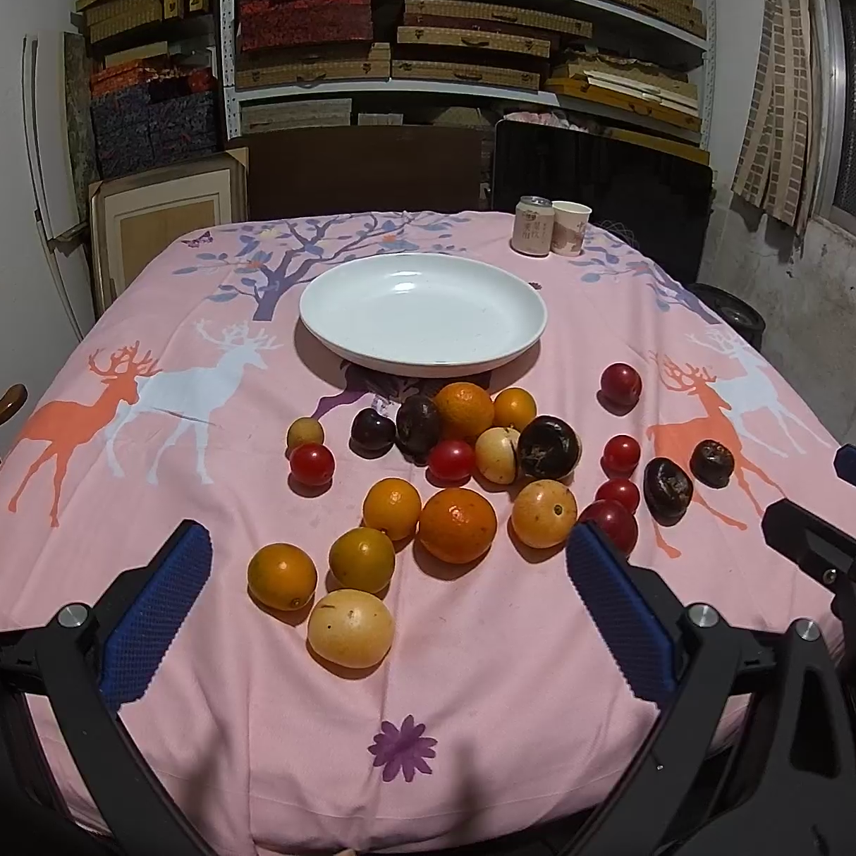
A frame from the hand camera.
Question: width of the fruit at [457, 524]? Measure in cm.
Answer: 4.5 cm

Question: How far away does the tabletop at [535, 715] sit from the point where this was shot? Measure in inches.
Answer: 6.4 in

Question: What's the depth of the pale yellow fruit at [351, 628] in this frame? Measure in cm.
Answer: 18.6 cm

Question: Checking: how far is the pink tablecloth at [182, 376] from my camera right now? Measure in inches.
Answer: 15.0 in

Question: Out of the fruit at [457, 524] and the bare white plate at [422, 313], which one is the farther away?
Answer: the bare white plate

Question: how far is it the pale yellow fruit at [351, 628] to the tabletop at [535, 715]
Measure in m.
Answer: 0.103 m

